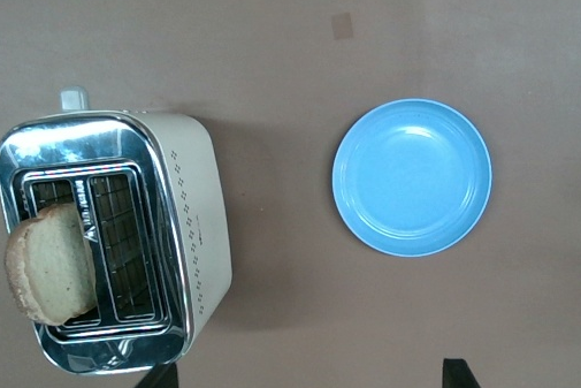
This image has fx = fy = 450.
Input: If someone blew on the slice at (51,268) from the side facing away from the middle of the photo, which way would it drift in the image, left or right?
Output: Right
Input: Trimming the image upward from its lower edge, which of the toaster at (137,173) or the slice at (51,268) is the first to be trimmed off?
Output: The slice
Input: After giving the photo a quarter turn to the left, is the gripper above or below the slice at (51,268)?
Output: Above
Input: Which side of centre, right or left, is the only one the blue plate at (413,165) is present in?
Output: Right
